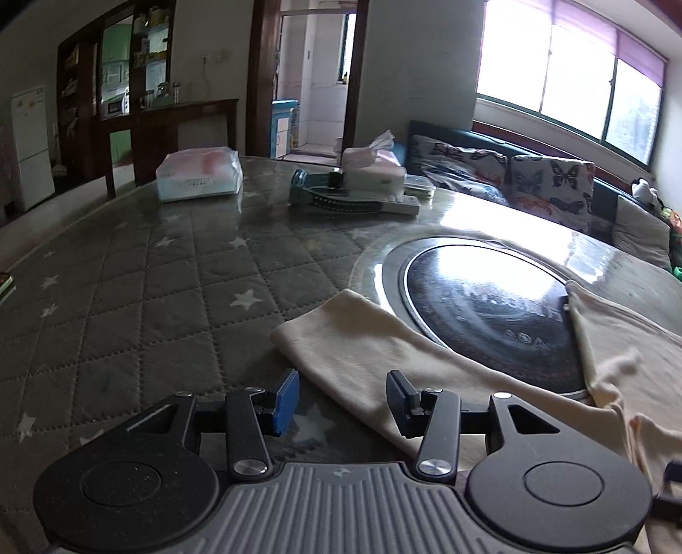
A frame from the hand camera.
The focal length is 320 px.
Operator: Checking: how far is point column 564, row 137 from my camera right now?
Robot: ~193.9 cm
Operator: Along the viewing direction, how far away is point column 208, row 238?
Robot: ~31.3 cm
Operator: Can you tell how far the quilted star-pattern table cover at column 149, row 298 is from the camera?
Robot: ~22.6 cm
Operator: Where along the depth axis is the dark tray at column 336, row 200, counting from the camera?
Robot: ~38.3 cm
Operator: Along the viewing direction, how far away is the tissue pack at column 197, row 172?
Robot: ~37.9 cm
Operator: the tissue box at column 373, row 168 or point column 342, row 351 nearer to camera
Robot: point column 342, row 351
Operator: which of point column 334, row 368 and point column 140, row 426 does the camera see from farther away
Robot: point column 334, row 368
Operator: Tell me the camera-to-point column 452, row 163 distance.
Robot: ~164.3 cm
